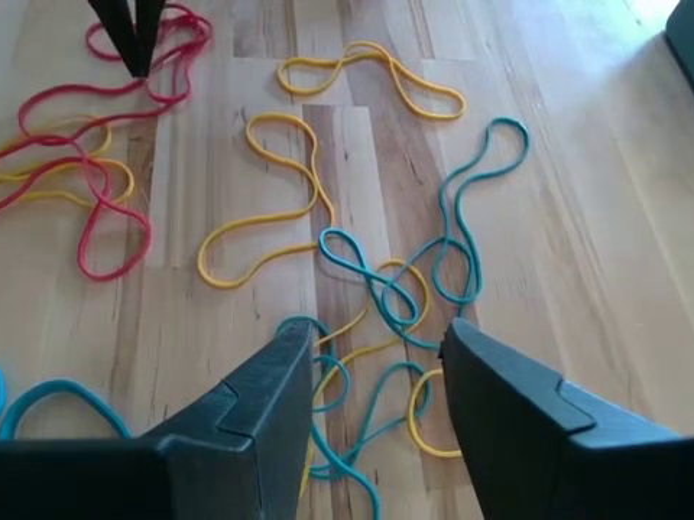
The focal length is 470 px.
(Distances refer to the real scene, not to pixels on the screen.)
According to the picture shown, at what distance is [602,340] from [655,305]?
47mm

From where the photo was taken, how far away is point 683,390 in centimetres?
25.9

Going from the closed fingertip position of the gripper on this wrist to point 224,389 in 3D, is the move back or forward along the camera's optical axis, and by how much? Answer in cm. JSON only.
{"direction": "back", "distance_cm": 4.0}

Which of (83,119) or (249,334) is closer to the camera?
(249,334)

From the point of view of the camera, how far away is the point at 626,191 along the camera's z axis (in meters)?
0.314

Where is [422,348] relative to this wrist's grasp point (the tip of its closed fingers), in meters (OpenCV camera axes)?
(0.030, 0.028, 0.135)

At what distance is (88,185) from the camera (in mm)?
249

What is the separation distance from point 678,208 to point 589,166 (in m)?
0.065

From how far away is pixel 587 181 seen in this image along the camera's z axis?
1.026 feet

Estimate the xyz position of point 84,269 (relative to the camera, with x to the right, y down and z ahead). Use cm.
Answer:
(-13.1, 0.5, 23.0)

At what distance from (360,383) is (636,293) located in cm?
17.8

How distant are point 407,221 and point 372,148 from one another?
5.5 cm

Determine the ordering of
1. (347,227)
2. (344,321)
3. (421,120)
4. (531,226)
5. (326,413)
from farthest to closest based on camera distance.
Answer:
(421,120)
(531,226)
(347,227)
(344,321)
(326,413)

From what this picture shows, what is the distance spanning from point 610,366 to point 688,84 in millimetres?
263

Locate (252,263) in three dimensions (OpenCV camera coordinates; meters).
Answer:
(-0.050, 0.002, 0.249)

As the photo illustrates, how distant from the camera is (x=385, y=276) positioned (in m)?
0.255

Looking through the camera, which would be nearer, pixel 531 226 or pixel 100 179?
pixel 100 179

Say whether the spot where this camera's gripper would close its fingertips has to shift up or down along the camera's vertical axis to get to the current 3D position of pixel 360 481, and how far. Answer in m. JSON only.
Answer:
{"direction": "down", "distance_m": 0.081}

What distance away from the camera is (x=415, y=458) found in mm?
221

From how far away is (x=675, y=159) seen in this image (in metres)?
0.335

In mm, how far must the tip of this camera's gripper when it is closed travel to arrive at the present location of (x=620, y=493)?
64

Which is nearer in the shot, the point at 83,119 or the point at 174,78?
the point at 83,119

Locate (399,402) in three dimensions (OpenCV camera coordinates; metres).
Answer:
(0.026, 0.070, 0.230)

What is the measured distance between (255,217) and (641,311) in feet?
0.756

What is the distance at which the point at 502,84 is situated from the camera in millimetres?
339

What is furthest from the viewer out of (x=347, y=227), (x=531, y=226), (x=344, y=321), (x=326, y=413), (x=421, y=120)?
(x=421, y=120)

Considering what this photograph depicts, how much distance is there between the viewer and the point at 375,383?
0.232 meters
